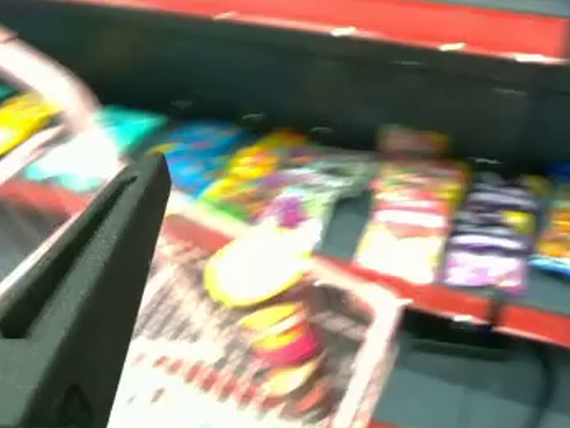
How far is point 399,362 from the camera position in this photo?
106.5 cm

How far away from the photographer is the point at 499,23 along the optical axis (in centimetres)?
45.8

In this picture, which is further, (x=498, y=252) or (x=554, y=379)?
(x=554, y=379)

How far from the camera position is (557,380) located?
39.74 inches

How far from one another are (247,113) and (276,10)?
0.499 meters

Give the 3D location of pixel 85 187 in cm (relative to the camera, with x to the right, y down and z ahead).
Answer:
(-32.6, -4.4, 93.1)

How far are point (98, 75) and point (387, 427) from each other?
2.948 feet

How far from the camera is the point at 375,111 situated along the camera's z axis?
36.48 inches

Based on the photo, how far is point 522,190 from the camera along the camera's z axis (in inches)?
32.64

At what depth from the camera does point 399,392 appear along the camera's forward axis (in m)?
1.030

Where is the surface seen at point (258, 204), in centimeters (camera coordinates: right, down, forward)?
(-3.7, -1.5, 87.1)

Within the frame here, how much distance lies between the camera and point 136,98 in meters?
1.132

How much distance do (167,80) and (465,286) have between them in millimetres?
685

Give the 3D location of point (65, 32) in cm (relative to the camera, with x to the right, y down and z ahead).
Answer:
(-42.0, -35.3, 108.1)

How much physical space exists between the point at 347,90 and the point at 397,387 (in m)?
0.577

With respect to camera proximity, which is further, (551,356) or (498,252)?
(551,356)

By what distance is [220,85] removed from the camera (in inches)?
40.23

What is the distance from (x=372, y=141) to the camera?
0.978m

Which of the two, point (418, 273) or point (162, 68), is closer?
point (418, 273)

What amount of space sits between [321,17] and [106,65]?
69.5 cm

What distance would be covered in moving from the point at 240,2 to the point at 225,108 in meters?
0.495
